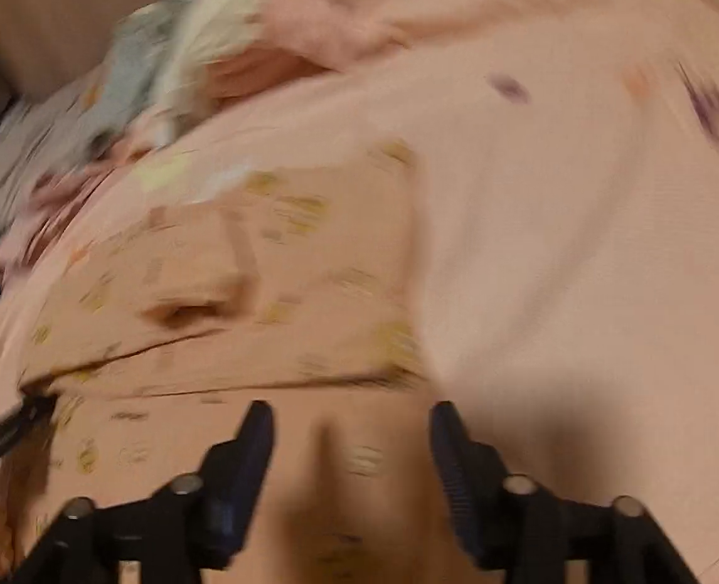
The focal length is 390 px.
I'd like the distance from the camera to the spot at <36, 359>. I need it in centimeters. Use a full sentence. The estimated depth of the spot at <36, 359> from the camera is 30.0 cm.
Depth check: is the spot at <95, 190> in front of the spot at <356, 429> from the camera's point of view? No.
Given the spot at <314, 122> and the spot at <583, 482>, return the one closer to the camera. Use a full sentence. The spot at <314, 122> and the spot at <583, 482> differ in depth, and the closer of them is the spot at <583, 482>.
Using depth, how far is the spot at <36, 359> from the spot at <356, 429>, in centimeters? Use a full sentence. A straight line from the spot at <36, 359> to the spot at <356, 429> would be 37.3 cm long.
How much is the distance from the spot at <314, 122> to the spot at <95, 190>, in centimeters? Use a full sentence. distance from the spot at <314, 122> to the spot at <95, 190> is roughly 39.6 cm
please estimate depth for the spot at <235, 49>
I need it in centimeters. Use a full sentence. The range from the camera to the spot at <235, 49> is 31.3 cm.
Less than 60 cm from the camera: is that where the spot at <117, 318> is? Yes.
